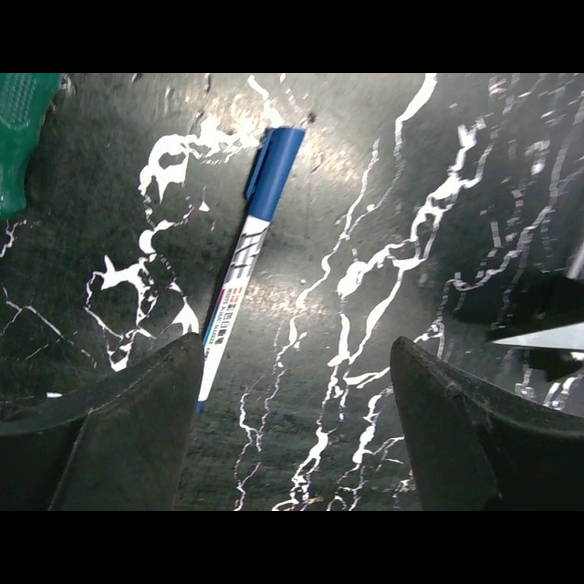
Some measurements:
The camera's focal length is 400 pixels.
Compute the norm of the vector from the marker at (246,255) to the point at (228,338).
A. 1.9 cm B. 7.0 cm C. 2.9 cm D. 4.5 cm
D. 4.5 cm
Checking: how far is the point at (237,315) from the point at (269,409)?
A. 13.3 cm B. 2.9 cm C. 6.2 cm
C. 6.2 cm
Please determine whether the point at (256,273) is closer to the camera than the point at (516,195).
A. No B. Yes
B. Yes
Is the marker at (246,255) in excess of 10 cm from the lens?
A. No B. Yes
B. Yes
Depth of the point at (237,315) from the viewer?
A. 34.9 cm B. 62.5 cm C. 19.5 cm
C. 19.5 cm
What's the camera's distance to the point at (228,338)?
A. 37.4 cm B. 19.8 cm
B. 19.8 cm
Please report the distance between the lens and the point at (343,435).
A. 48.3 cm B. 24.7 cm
B. 24.7 cm
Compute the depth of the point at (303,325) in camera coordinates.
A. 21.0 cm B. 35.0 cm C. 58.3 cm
A. 21.0 cm
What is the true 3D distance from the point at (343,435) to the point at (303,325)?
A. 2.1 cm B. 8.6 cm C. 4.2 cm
B. 8.6 cm
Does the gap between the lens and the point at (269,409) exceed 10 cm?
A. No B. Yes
B. Yes
